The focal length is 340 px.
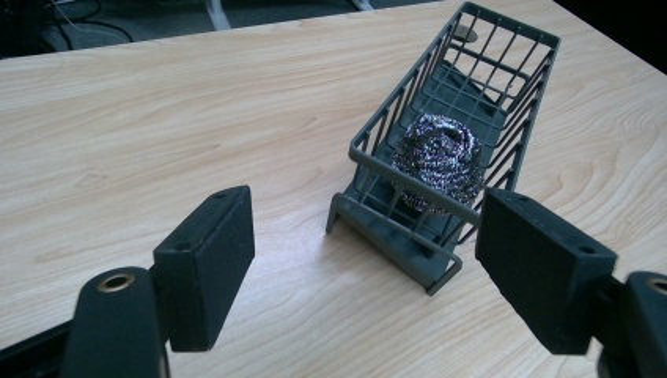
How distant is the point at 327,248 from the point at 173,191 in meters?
0.132

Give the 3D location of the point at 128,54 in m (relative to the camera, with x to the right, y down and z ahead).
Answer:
(-0.216, -0.142, 0.359)

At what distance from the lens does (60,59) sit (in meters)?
0.340

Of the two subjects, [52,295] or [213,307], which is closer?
[213,307]

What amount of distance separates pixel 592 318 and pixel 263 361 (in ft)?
0.634

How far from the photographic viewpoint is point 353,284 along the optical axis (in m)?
0.250

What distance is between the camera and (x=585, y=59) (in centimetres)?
49.1

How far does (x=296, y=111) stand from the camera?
0.345 metres

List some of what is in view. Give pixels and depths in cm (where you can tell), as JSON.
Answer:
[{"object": "steel wool scouring ball", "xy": [438, 158], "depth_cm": 20.4}, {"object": "dark grey wire basket", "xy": [460, 74]}]

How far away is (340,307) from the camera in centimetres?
23.9

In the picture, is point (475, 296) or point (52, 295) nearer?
point (52, 295)

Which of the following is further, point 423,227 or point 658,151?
point 658,151

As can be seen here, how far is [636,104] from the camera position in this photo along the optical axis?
1.439ft

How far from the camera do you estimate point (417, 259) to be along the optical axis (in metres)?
0.244

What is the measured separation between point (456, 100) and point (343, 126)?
4.39 inches

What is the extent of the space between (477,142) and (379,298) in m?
0.127

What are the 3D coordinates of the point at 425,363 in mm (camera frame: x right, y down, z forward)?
(62, 116, 225)

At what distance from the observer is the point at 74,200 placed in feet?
0.842
